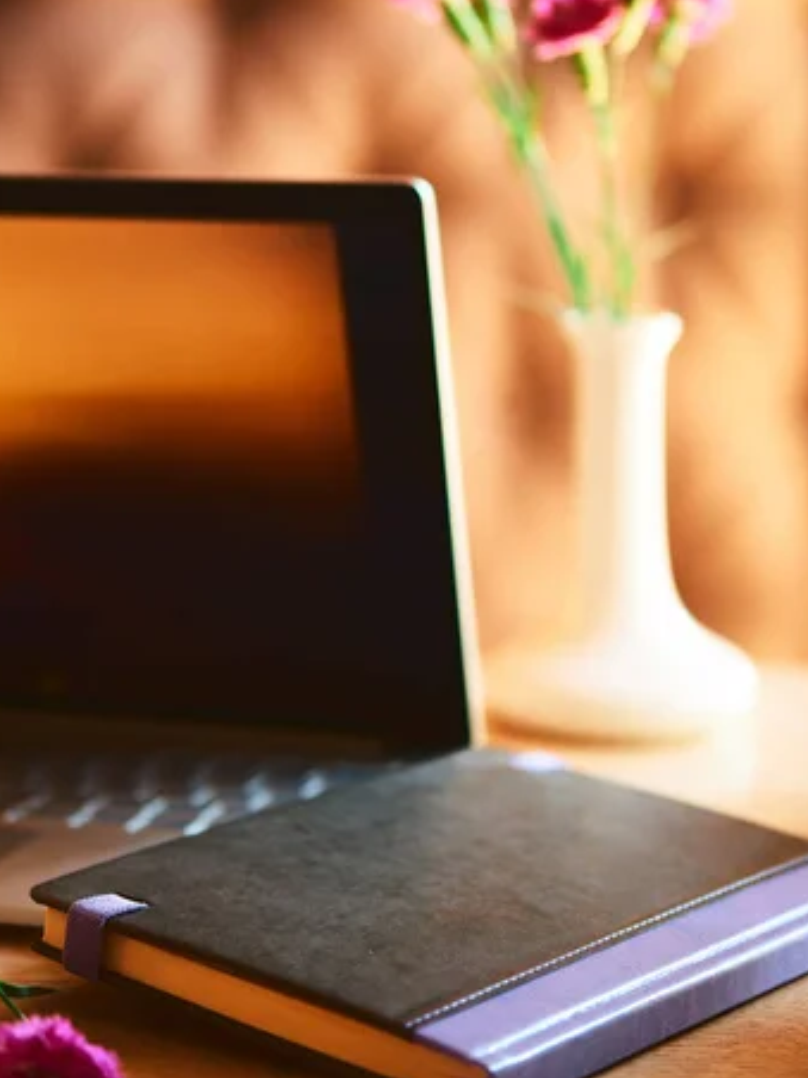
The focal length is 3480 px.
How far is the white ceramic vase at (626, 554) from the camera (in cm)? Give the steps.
Endpoints: (626, 317), (626, 746)
Physical size ~ 17.3 cm
Apparent size = 746 - 317 = 429 px
Distance from the camera = focal length * physical size / apparent size = 3480 * 17.3 / 429 = 140.3 cm
